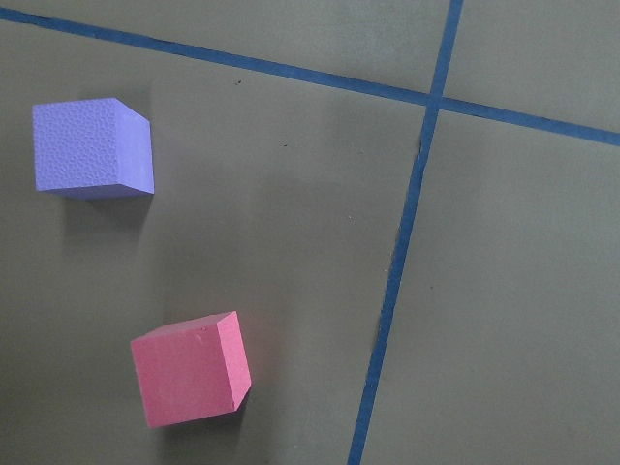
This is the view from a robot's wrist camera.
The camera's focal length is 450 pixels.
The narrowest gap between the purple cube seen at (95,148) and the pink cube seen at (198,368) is 10.0 cm.
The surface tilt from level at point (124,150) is 88 deg.
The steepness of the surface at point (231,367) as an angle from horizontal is 88 deg.
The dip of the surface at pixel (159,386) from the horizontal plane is 2 deg.
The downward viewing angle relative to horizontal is 87 deg.
